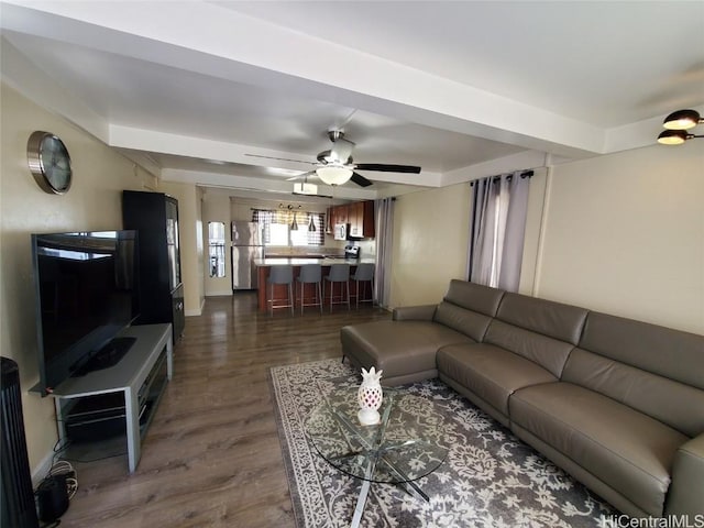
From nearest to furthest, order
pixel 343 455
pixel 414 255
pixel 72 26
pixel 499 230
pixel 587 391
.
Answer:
pixel 72 26 → pixel 343 455 → pixel 587 391 → pixel 499 230 → pixel 414 255

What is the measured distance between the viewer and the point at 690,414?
1.67 meters

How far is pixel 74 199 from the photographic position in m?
2.19

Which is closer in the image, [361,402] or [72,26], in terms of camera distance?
[72,26]

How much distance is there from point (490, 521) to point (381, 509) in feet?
1.88

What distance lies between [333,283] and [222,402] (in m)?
3.59

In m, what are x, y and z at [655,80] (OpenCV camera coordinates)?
(1.79, -1.08, 1.74)

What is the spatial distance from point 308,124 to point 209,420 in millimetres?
2579

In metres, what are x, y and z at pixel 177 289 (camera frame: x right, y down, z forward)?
(-2.18, 0.32, 3.68)

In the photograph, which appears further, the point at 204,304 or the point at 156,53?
the point at 204,304

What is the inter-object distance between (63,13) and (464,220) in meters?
4.06

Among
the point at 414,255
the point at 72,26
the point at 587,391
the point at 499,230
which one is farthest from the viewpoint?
the point at 414,255

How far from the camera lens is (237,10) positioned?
1.29 meters

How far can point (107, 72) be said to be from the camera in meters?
1.80

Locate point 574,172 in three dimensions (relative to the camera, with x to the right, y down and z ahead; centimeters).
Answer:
(211, -87, 279)

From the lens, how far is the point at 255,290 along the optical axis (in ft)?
23.9

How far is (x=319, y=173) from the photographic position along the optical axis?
2.78 meters

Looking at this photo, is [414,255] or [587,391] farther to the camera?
[414,255]

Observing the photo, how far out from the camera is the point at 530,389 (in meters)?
2.08

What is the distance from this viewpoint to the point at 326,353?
366 centimetres

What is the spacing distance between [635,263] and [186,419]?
378 centimetres

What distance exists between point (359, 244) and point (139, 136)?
514 centimetres

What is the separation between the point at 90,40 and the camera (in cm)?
119
